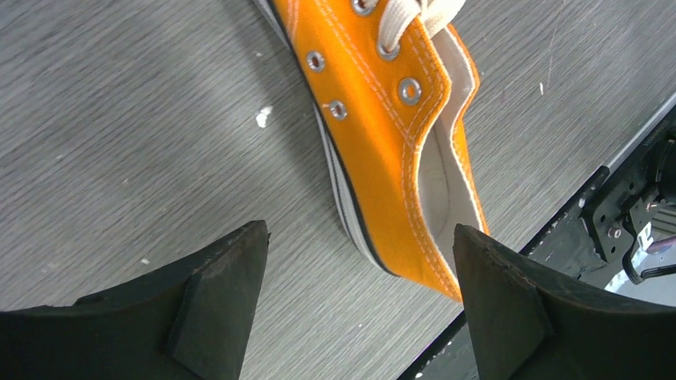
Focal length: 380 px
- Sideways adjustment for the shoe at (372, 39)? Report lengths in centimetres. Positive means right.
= +0.6
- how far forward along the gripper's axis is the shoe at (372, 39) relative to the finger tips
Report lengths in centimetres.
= 4.4
